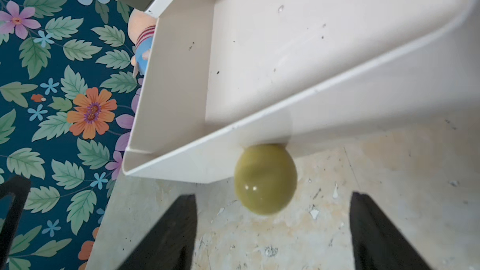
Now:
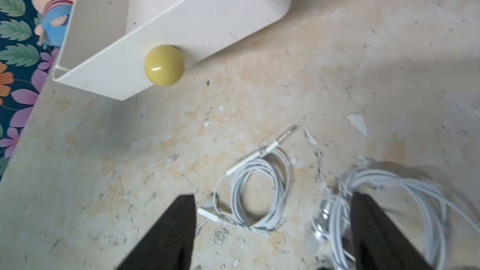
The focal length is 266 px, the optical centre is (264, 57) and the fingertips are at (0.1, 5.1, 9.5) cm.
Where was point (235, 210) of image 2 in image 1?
out of view
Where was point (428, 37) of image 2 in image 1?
out of view
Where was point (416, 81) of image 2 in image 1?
out of view
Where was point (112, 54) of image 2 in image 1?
[189, 154]
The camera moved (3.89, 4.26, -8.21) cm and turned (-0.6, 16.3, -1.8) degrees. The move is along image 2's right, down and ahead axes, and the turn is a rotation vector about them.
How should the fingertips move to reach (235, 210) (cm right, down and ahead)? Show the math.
In image 1: out of view, so can't triangulate
Depth ≈ 22.9 cm
Right of the camera ≈ -2.5 cm
Down from the camera ≈ 12.3 cm
Offset = (right, down, depth) - fingertips = (-2.5, 12.3, 22.9) - (0.1, 5.1, 9.5) = (-2.6, 7.2, 13.4) cm
Between the fingers? no
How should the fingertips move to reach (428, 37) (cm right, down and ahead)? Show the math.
In image 1: out of view, so can't triangulate
Depth ≈ 20.9 cm
Right of the camera = (x - centre x) · depth / focal length = (428 - 264) · 20.9 / 266 = 12.9 cm
Down from the camera = (y - centre y) · depth / focal length = (37 - 57) · 20.9 / 266 = -1.6 cm
Offset = (right, down, depth) - fingertips = (12.9, -1.6, 20.9) - (0.1, 5.1, 9.5) = (12.8, -6.7, 11.4) cm
Between the fingers? no
